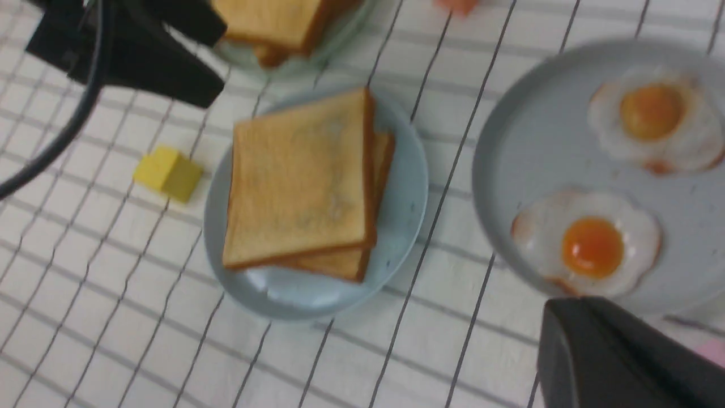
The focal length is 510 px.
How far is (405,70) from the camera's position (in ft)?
1.410

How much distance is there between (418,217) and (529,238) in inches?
3.02

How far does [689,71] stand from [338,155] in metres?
0.245

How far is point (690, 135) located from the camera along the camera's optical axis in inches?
13.26

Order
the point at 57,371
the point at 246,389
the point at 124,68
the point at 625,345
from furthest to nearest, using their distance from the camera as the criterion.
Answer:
the point at 57,371, the point at 246,389, the point at 124,68, the point at 625,345

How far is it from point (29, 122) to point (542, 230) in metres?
0.544

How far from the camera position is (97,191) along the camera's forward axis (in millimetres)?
494

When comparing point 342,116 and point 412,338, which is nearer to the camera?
point 412,338

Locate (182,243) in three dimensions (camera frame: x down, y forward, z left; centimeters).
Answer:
(2.6, 44.2, 16.4)

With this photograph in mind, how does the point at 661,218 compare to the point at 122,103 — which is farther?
the point at 122,103

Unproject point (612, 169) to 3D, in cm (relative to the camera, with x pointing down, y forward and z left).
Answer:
(-3.0, 35.1, -16.3)

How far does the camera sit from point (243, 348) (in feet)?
1.274

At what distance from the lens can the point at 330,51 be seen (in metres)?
0.446

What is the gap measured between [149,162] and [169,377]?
17.7cm

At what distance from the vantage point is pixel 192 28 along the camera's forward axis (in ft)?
1.110

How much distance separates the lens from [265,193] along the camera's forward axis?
15.02 inches

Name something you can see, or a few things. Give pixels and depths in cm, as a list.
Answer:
- pale-blue plate (405,192): 39.2 cm

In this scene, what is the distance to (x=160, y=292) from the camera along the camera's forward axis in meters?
0.430
